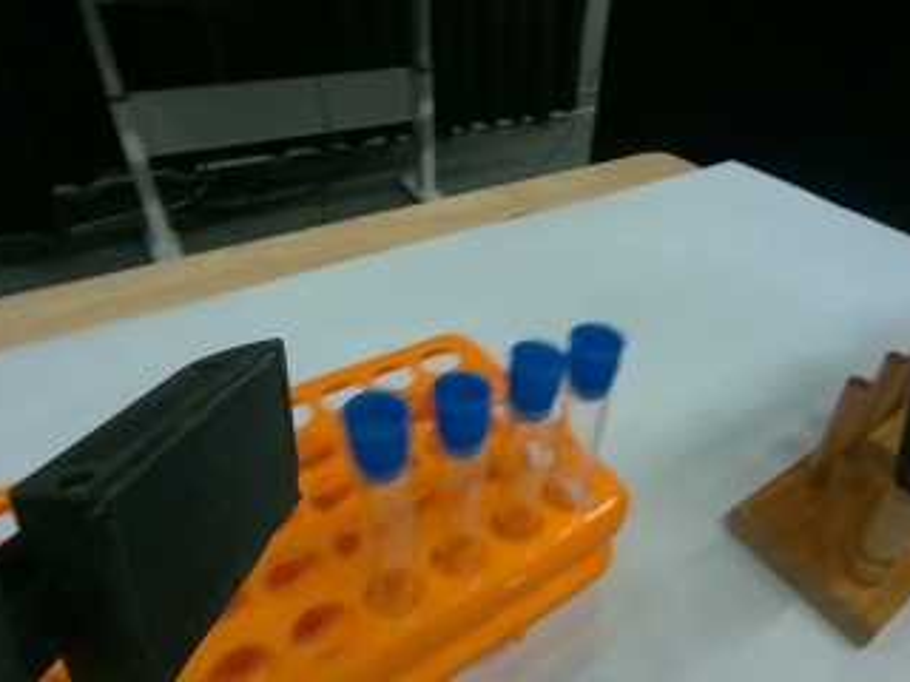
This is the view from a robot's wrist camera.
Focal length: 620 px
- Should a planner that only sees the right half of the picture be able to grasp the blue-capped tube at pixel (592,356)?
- Yes
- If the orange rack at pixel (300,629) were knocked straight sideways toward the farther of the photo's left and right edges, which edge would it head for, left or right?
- Right
